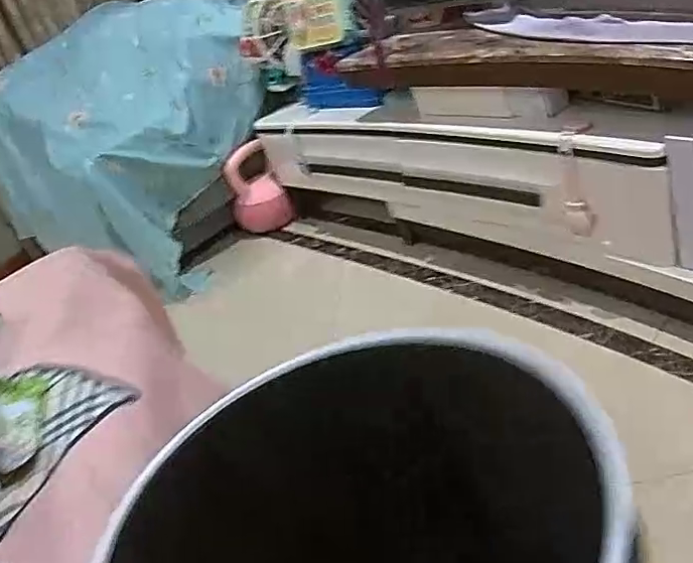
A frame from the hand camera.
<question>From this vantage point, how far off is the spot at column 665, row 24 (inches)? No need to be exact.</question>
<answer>32</answer>
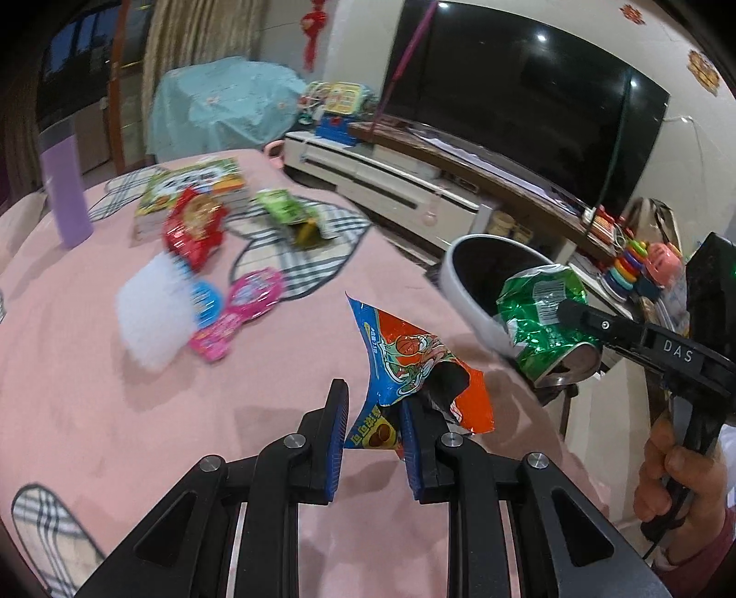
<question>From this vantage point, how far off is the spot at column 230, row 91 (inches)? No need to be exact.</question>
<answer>43</answer>
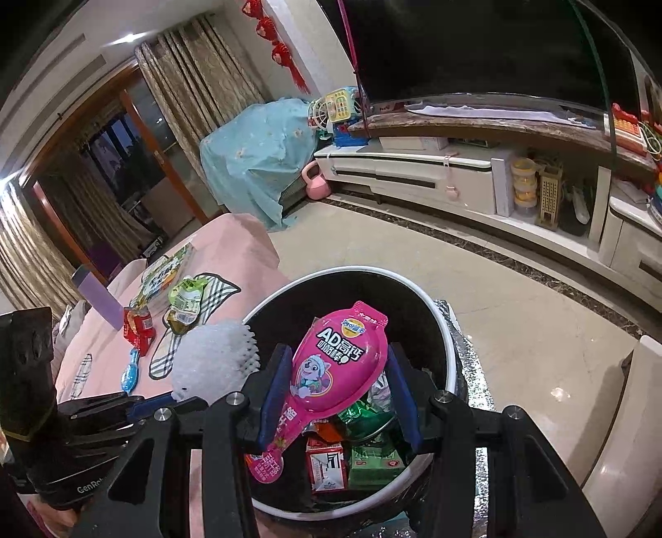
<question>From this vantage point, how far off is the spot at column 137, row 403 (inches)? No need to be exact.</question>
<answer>5</answer>
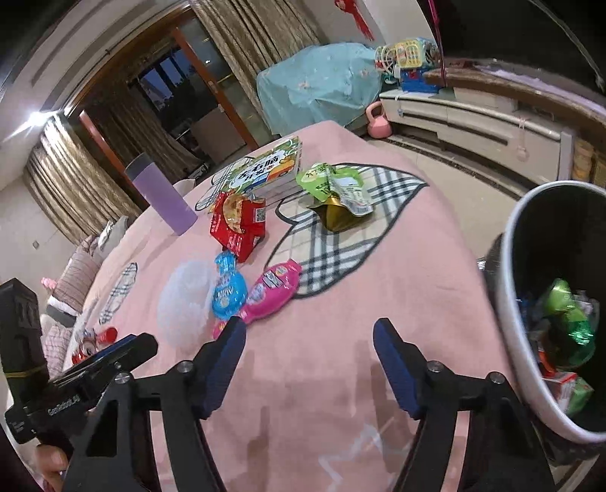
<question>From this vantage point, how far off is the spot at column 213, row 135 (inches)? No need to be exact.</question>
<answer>109</answer>
